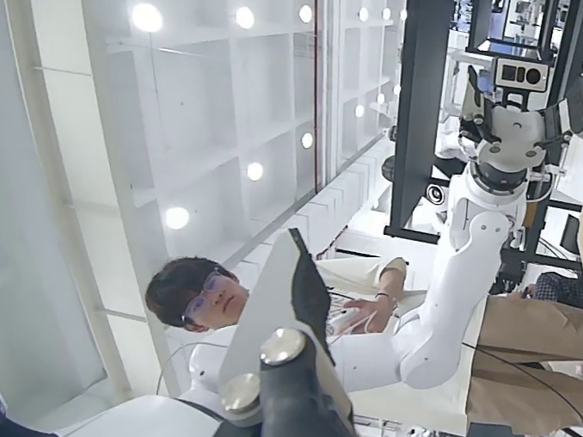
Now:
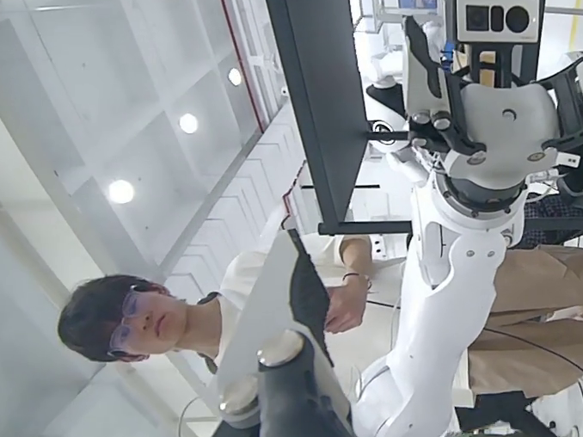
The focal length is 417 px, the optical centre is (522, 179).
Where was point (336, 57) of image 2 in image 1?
[426, 108]
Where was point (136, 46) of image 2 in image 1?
[232, 98]
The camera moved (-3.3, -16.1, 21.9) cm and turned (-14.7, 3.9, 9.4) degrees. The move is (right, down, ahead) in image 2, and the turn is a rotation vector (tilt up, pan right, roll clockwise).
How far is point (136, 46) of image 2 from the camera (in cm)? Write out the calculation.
Match in image 1: (232, 98)
Lens distortion: too large to triangulate
Depth ≈ 373.8 cm
